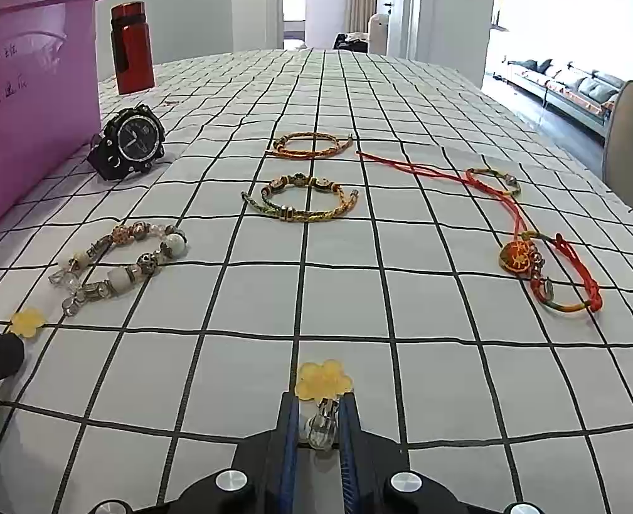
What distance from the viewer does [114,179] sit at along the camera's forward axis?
287 mm

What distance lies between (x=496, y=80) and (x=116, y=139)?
277.62 inches

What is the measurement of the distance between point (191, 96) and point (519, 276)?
512 mm

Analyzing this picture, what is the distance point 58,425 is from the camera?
0.113 metres

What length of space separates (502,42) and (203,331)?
7.420m

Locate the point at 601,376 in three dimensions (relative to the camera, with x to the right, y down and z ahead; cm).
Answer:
(13.3, 4.9, 13.7)

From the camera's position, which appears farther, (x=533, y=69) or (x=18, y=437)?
(x=533, y=69)

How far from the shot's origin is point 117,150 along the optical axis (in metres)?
0.263

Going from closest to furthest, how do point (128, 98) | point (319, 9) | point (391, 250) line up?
point (391, 250), point (128, 98), point (319, 9)

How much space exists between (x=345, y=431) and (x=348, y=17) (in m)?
6.159

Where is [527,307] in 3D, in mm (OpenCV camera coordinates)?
(107, 22, 173)

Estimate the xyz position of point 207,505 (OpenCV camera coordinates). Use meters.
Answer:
(-0.021, 0.046, 0.060)

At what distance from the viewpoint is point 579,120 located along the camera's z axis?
12.625 ft

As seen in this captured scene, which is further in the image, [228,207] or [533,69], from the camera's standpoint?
[533,69]

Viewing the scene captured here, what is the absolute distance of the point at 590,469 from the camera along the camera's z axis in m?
0.101

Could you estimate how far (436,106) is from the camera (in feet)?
1.633

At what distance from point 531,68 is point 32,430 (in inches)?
286.62

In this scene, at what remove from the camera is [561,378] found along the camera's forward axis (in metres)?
0.137

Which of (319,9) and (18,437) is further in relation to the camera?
(319,9)

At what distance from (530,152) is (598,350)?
11.96 inches

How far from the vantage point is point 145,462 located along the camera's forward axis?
10.6 centimetres

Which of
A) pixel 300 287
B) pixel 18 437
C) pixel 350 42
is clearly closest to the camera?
pixel 18 437

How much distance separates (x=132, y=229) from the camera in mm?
211
